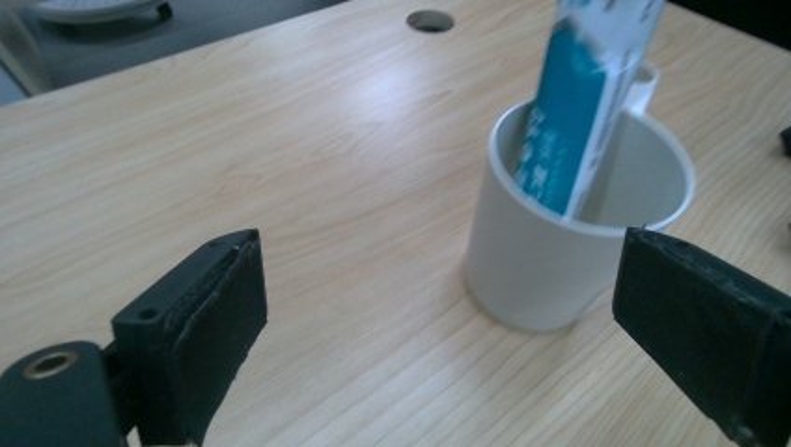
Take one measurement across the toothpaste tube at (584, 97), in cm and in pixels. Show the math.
Real size ~ 3.3 cm
Edge pixels: (541, 80), (617, 111)
Size in pixels = sqrt((617 - 541)**2 + (111 - 80)**2) = 82 px
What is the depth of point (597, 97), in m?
0.152
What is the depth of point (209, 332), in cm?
6.9
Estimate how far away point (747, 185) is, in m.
0.280
